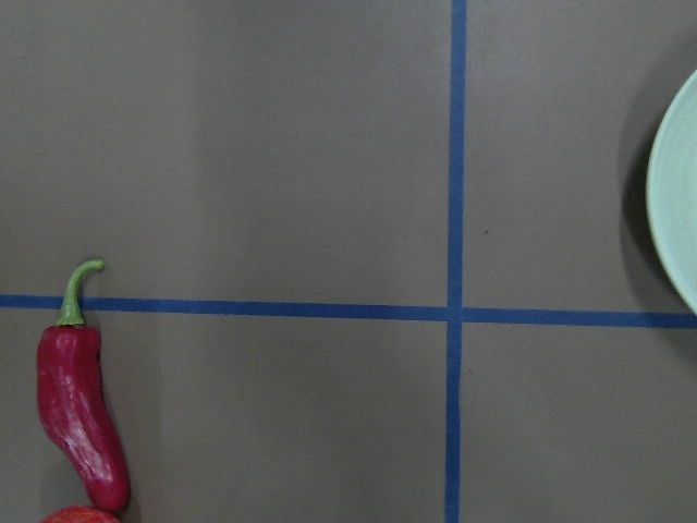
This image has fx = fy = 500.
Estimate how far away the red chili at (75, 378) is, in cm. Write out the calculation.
Actual size ~ 14.5 cm
Edge pixels: (65, 291), (89, 497)
Size in pixels = sqrt((89 - 65)**2 + (497 - 291)**2) = 207 px
Distance from the camera = focal length * actual size / size in pixels = 500 * 14.5 / 207 = 35.0 cm
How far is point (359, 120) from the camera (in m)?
0.36
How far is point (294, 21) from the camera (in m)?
0.36
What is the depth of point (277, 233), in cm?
36.1
